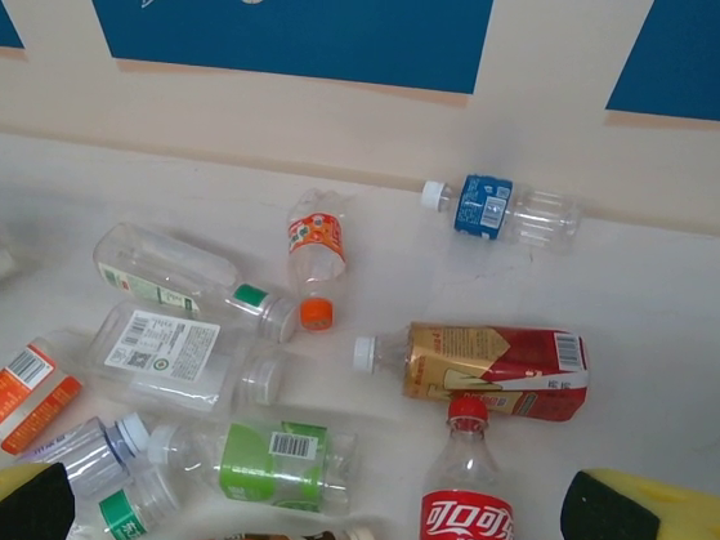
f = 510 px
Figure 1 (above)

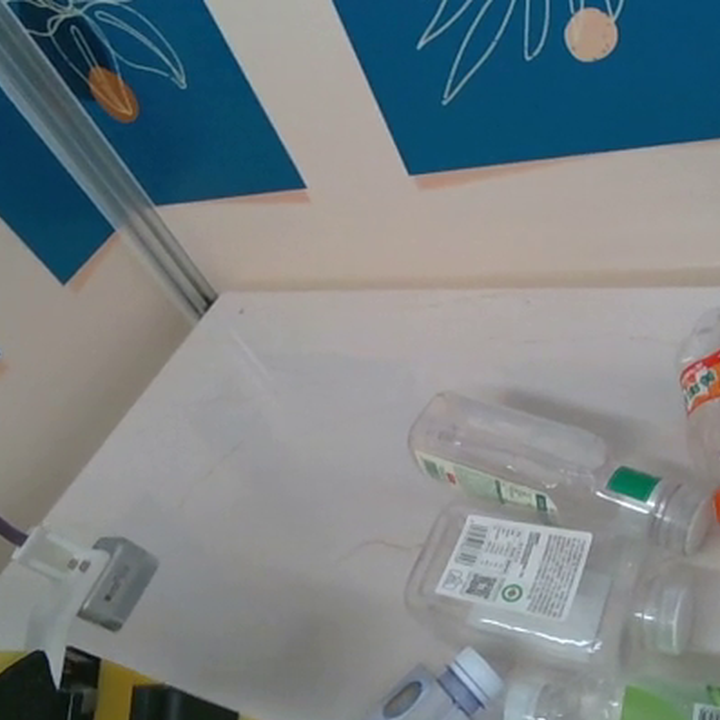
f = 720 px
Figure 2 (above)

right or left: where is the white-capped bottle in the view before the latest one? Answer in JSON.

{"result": "left"}

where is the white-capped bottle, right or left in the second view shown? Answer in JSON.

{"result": "right"}

